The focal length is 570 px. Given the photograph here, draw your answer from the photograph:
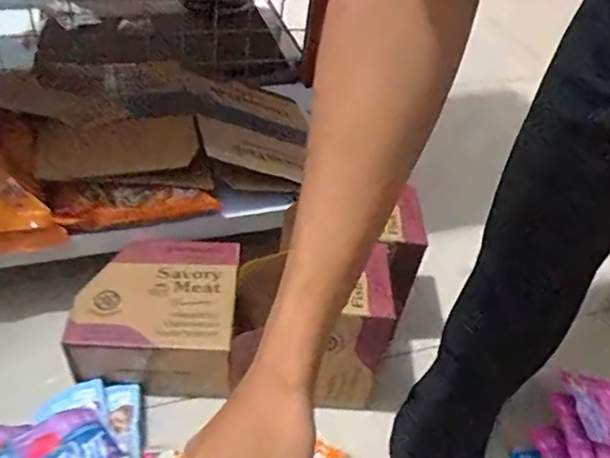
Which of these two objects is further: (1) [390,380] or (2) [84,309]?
(1) [390,380]

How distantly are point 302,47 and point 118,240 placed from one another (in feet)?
1.60

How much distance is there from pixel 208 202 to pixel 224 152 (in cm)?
6.4

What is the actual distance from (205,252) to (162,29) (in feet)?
1.42

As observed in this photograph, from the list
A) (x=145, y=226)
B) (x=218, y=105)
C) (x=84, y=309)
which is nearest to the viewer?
(x=84, y=309)

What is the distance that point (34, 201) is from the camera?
605mm

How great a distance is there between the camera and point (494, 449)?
64.7 cm

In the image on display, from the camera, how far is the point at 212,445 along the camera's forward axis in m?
0.33

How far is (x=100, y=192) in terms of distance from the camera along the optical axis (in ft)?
2.12

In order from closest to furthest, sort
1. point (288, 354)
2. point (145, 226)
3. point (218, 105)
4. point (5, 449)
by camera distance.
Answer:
1. point (288, 354)
2. point (5, 449)
3. point (145, 226)
4. point (218, 105)

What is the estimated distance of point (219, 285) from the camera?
0.64 meters

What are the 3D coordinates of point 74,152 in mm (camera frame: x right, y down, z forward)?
(-262, -87, 635)

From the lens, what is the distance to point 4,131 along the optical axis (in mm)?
608

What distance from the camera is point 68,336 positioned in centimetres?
56.7

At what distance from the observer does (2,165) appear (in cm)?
60.0

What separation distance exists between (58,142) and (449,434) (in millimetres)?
541

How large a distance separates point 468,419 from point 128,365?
1.218 feet

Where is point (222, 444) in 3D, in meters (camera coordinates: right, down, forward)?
(-0.048, 0.123, 0.326)

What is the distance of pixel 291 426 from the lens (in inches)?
12.48

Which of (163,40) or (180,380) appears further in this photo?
(163,40)

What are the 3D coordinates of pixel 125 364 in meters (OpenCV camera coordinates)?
(-0.194, 0.146, 0.607)

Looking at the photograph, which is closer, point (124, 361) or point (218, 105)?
point (124, 361)

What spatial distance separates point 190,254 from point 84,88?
257 mm
